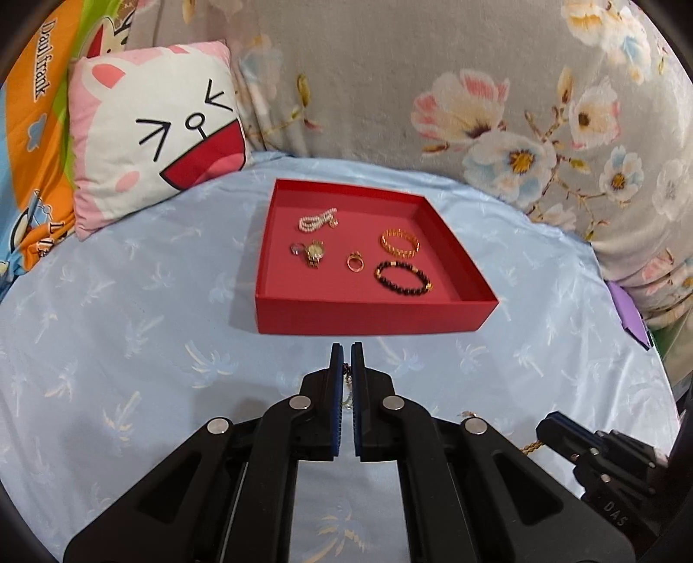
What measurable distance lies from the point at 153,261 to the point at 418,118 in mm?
504

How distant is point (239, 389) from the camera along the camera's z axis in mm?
184

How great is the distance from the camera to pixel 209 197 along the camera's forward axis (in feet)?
1.24

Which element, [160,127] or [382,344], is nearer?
[382,344]

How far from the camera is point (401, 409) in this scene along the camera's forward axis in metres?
0.07

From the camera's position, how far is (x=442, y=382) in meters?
0.23

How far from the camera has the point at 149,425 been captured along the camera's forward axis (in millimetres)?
137

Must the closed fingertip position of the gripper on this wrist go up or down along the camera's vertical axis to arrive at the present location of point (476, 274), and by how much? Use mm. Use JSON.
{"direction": "up", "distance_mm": 43}

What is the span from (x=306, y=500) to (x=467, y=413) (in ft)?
0.51

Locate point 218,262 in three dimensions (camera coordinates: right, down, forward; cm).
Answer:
(-14.6, -2.1, 27.9)

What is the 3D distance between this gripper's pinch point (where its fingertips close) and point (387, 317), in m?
0.11

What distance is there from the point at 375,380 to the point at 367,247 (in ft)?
0.91

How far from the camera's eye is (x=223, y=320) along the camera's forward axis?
22.7 centimetres

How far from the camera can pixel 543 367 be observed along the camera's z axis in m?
0.26

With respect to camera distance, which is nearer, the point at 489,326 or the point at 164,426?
the point at 164,426

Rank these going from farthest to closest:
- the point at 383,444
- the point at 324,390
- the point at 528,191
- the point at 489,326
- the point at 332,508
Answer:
the point at 528,191
the point at 489,326
the point at 332,508
the point at 324,390
the point at 383,444

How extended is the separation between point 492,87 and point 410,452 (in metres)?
0.56

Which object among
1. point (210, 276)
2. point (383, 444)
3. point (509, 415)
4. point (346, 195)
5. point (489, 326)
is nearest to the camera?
point (383, 444)

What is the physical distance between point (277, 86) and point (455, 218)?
1.430 feet

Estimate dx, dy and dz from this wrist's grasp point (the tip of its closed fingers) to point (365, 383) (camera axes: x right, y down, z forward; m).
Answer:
(0.007, 0.002, -0.038)

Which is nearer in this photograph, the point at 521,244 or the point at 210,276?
the point at 210,276

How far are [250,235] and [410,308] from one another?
22.3 cm

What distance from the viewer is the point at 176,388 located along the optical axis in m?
0.17

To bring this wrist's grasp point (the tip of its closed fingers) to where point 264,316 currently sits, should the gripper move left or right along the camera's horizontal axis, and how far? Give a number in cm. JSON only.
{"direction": "left", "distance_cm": 6.7}

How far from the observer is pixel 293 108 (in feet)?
1.48

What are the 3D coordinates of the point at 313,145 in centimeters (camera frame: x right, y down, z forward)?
(-7.1, -28.8, 51.3)

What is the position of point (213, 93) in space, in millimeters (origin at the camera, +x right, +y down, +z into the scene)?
(-233, -329, 339)
